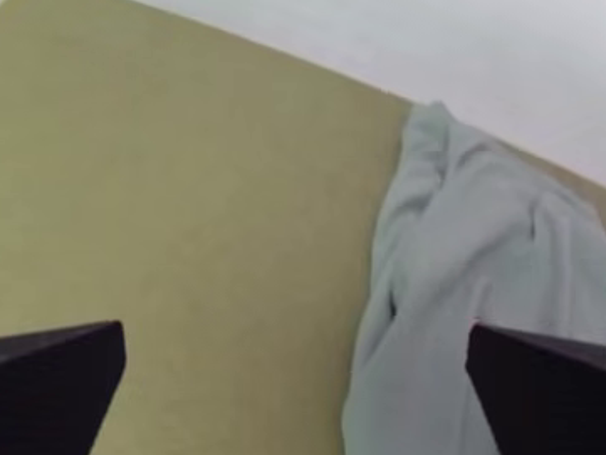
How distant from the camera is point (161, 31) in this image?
1.632 feet

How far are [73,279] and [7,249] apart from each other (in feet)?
0.150

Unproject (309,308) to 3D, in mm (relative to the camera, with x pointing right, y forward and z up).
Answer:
(4, 373, -52)

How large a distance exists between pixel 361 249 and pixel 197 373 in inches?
6.28

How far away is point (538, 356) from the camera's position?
3.32 inches

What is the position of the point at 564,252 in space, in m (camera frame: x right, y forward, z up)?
(0.214, 0.441, -0.023)

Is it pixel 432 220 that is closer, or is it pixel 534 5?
pixel 432 220

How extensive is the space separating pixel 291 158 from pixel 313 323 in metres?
0.143

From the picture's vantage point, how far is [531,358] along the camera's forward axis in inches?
3.40

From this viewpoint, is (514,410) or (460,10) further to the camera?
(460,10)

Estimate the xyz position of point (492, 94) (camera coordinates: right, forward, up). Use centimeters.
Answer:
(19.5, 56.3, 13.4)

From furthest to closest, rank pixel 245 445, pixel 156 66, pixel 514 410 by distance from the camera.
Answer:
pixel 156 66
pixel 245 445
pixel 514 410

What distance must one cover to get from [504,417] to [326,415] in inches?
9.81

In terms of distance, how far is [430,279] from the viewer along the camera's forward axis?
399 millimetres

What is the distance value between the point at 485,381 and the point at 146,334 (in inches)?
10.00

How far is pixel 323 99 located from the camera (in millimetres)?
516

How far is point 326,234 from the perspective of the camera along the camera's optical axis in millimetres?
417

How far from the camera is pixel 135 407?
293 millimetres

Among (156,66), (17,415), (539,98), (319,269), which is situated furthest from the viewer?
(539,98)

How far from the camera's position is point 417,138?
0.492 metres

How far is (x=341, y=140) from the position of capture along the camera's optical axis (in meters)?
0.488

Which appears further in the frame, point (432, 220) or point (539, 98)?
point (539, 98)

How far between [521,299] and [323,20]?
309 mm
